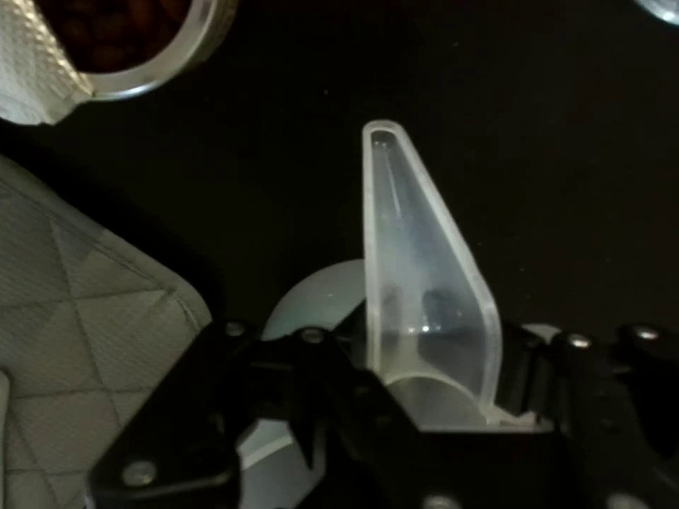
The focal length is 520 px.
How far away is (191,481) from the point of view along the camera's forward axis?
8.1 centimetres

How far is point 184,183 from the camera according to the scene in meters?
0.240

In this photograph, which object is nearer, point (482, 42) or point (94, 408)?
point (482, 42)

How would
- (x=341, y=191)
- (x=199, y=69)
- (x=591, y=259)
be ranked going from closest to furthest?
(x=199, y=69) < (x=341, y=191) < (x=591, y=259)

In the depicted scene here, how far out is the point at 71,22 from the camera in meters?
0.178

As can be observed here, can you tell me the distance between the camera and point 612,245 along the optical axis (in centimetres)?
27.0

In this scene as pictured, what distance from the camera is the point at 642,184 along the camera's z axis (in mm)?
257

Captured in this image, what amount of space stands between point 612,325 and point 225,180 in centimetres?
21.9

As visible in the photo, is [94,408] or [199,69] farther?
[94,408]

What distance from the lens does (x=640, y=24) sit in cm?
22.7

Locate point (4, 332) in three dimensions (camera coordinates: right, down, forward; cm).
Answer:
(-16.4, 3.8, 24.5)

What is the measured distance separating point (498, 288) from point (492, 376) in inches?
5.61

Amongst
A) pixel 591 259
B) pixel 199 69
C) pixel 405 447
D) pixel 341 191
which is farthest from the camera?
pixel 591 259

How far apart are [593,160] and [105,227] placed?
0.768 ft

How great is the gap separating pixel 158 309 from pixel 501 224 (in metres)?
0.173

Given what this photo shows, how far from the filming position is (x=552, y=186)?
0.834ft

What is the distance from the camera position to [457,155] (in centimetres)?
24.4

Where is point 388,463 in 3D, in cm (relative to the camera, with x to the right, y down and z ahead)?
(0.7, 3.1, 7.7)

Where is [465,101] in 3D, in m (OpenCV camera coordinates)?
(0.056, -0.068, 0.234)

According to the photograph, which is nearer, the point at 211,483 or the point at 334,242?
the point at 211,483

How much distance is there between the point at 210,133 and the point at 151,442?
0.560 ft

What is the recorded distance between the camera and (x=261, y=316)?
0.273m

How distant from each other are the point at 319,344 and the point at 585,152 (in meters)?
0.187
